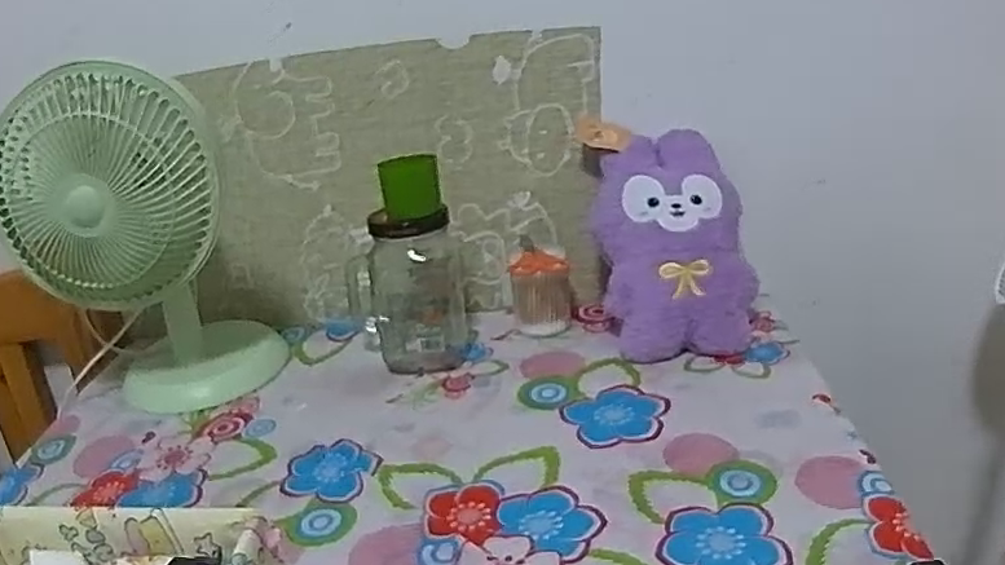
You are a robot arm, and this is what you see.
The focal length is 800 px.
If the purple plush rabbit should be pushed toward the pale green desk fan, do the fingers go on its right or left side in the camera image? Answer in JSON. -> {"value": "right"}
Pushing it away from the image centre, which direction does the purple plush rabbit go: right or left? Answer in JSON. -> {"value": "right"}
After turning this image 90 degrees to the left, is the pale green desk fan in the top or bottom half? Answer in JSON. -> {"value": "bottom"}
